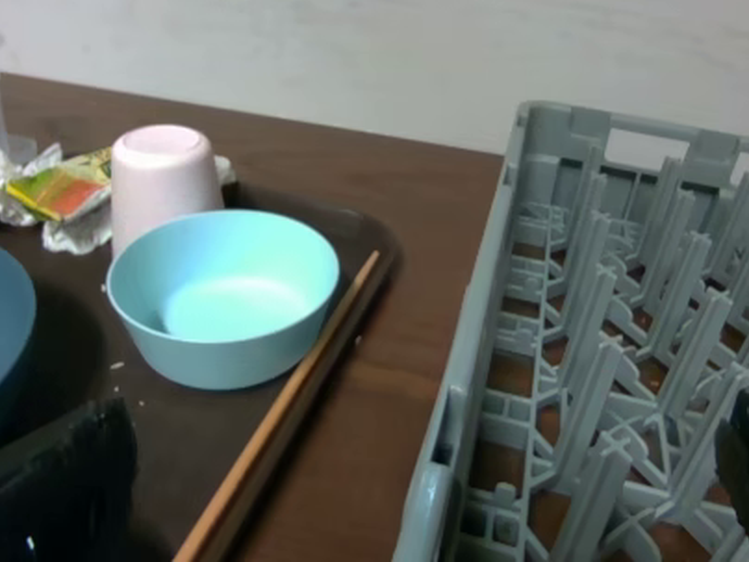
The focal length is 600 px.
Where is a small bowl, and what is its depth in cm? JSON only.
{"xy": [223, 281], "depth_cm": 37.2}
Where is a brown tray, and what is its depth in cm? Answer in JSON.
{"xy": [193, 423], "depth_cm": 28.6}
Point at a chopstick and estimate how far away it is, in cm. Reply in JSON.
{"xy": [219, 505], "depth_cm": 24.7}
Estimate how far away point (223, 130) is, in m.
0.600
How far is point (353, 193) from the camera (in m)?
0.510
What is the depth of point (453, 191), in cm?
53.2
